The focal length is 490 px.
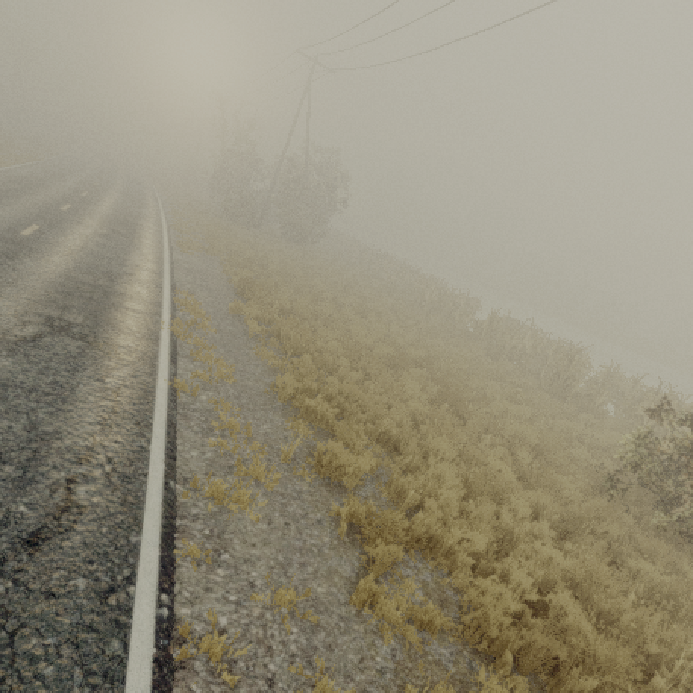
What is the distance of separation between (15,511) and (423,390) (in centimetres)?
959

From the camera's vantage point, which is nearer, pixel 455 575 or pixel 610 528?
pixel 455 575

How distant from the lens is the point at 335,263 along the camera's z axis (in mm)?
30215

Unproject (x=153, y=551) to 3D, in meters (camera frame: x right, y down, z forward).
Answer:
(-1.78, 1.90, 4.39)

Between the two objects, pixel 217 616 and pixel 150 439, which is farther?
pixel 150 439

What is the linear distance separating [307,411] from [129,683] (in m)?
5.50

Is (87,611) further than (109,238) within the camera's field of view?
No

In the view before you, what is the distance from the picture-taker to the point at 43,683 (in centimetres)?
302

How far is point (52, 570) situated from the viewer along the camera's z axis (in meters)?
3.80

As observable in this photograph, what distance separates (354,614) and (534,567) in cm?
279

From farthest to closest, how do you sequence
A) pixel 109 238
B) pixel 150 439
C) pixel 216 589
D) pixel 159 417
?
pixel 109 238
pixel 159 417
pixel 150 439
pixel 216 589

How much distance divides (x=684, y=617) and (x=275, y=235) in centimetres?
3179

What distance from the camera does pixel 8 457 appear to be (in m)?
4.83

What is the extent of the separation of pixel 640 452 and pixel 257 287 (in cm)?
1048

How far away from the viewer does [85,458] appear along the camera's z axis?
5.24 m

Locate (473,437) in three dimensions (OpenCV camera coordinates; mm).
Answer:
(2719, 1964, 10294)

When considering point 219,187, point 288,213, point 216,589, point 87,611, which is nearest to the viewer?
point 87,611

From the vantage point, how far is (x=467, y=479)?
8.18 m

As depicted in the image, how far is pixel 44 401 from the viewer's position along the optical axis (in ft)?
19.7

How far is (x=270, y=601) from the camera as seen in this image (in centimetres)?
447

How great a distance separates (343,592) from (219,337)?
7.42 m

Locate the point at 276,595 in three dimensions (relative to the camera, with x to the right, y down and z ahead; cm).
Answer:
(-66, 235, 447)
